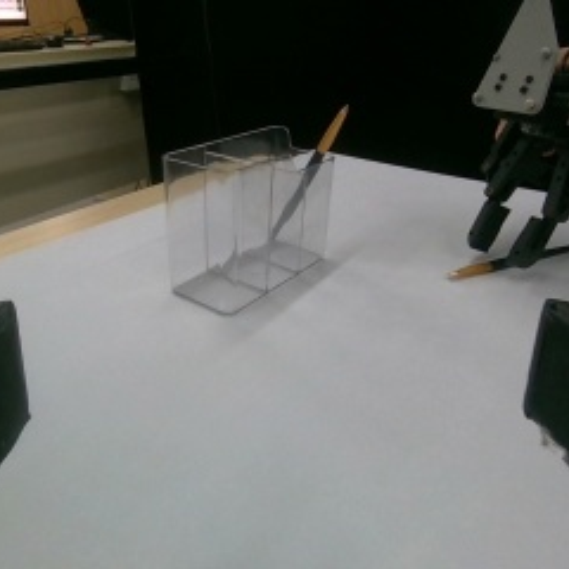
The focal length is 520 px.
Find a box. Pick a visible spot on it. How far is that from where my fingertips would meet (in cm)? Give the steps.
Where the fingertips would meet: pixel (267, 319), depth ≈ 11.4 cm
Box: pixel (250, 183), depth ≈ 31.7 cm
Ahead = object depth - fingertip depth = 31.7 - 11.4 = 20.3 cm
Right of the fingertips ≈ 0.7 cm
Down from the fingertips ≈ -7.0 cm
Straight-line distance = sqrt(ahead^2 + right^2 + down^2) = sqrt(20.3^2 + 0.7^2 + (-7.0)^2) = 21.5 cm
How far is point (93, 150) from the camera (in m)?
1.859
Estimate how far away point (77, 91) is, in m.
1.733
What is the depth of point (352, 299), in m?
0.371
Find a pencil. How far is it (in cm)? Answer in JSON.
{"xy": [496, 266], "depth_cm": 40.5}
